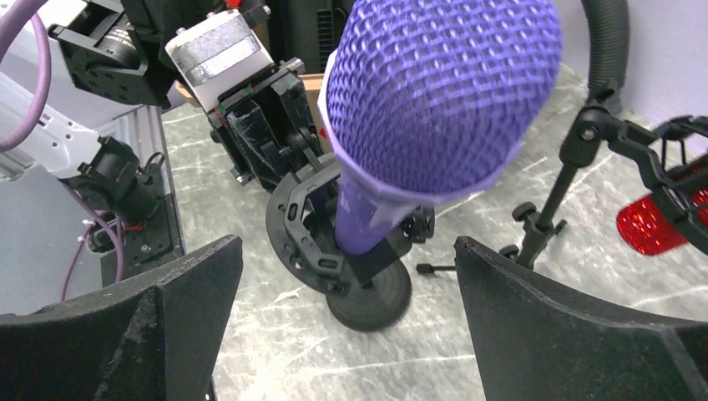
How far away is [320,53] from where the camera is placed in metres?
0.55

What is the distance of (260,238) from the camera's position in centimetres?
54.5

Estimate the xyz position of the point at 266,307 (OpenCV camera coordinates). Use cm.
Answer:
(-12.5, 14.5, 48.3)

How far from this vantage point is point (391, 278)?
457mm

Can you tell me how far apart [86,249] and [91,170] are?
18.6 cm

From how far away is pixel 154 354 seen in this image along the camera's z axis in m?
0.09

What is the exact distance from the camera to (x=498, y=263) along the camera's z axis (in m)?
0.11

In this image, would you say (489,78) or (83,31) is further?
(83,31)

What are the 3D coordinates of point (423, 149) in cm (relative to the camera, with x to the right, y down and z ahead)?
(1.4, -1.1, 8.1)

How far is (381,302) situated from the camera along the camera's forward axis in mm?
442

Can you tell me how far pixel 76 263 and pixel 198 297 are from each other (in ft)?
2.04

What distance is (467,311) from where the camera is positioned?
0.432ft

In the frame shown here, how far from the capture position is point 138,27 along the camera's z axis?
27.5 centimetres

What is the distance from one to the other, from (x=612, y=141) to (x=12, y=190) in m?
0.96

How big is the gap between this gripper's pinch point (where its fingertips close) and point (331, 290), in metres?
0.08

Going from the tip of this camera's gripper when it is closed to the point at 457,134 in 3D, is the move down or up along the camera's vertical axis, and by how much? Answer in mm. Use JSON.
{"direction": "up", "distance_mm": 32}

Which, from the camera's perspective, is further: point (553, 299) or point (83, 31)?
point (83, 31)

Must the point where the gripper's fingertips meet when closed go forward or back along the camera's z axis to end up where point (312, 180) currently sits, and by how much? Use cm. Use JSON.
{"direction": "forward", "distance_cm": 8.1}

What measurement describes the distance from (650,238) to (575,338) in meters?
0.23

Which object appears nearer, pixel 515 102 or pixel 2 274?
pixel 515 102

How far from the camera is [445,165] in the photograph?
85 millimetres

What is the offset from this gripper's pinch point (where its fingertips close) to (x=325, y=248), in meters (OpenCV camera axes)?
(-0.017, 0.013, 0.082)

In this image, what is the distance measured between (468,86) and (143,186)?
62.3cm

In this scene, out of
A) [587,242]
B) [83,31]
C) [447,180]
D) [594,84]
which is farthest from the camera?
[594,84]

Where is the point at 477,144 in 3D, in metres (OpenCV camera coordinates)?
(0.026, -0.012, 0.079)

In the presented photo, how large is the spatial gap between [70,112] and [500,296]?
90.5 cm

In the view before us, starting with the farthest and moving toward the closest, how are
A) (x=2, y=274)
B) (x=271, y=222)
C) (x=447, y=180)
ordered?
(x=2, y=274) → (x=271, y=222) → (x=447, y=180)
